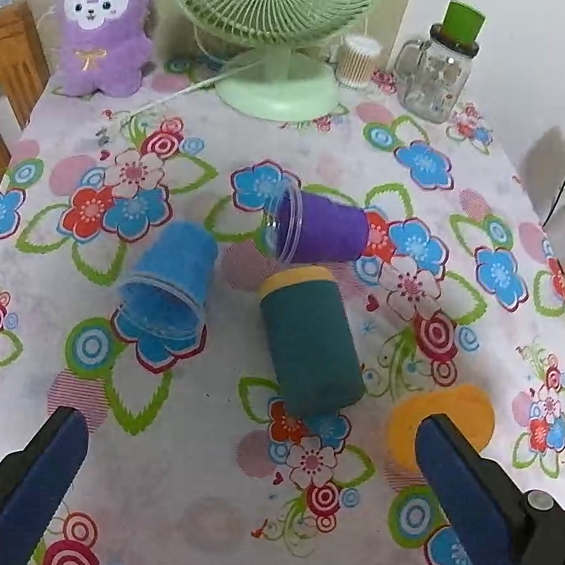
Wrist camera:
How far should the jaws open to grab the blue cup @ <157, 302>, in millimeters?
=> 62
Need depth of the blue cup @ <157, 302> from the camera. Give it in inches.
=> 13.3
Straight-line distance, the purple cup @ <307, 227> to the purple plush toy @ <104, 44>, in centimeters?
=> 36.7
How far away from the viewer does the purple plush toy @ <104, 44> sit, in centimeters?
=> 41.0
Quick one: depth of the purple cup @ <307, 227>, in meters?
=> 0.323
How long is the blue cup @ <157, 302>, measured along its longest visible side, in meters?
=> 0.101
